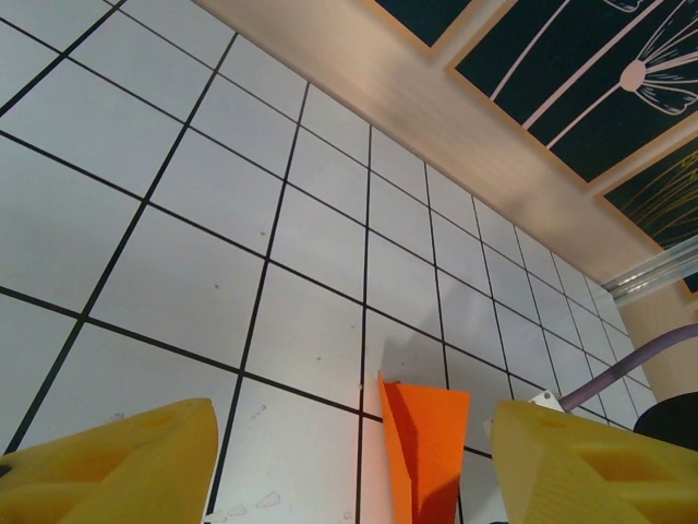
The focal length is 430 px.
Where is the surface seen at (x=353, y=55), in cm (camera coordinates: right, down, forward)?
(0.9, -26.6, 54.6)

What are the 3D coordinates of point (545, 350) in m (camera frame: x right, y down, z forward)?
(0.256, 0.111, 0.552)

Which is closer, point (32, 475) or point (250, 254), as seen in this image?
point (32, 475)

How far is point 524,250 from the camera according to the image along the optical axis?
68.1 cm

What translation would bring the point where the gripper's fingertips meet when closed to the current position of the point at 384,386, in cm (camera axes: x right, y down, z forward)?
(2.8, 6.3, 25.0)

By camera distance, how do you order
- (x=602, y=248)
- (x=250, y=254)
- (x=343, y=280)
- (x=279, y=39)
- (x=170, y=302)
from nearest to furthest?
(x=170, y=302)
(x=250, y=254)
(x=343, y=280)
(x=279, y=39)
(x=602, y=248)

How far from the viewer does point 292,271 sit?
0.359m

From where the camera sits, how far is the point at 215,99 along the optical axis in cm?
41.4

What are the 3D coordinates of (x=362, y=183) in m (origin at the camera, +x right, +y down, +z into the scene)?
(0.018, -0.092, 0.494)

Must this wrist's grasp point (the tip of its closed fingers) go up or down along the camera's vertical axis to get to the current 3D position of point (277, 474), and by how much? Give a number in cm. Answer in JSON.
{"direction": "down", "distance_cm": 9.5}

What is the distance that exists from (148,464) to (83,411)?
193 mm

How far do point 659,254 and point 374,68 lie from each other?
25.57 inches

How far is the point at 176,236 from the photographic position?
0.309m

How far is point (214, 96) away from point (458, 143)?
36.6 cm

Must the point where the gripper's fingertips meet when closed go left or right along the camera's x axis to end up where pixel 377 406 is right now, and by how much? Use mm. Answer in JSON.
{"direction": "right", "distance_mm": 23}

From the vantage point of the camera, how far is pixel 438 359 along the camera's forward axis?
41.3 cm

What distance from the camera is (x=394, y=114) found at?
59.9 cm

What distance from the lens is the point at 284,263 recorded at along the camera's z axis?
35.8cm

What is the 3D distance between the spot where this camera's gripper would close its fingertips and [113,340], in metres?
0.205

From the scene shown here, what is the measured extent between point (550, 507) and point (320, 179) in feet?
1.326

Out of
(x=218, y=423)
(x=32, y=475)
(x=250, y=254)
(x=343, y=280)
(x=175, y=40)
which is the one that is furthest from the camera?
(x=175, y=40)

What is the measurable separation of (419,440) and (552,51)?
502 millimetres

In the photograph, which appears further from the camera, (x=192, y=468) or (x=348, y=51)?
(x=348, y=51)

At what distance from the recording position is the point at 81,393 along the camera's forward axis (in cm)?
22.3

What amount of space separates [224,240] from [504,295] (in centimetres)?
38.2

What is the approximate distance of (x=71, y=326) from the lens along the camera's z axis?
0.237 metres
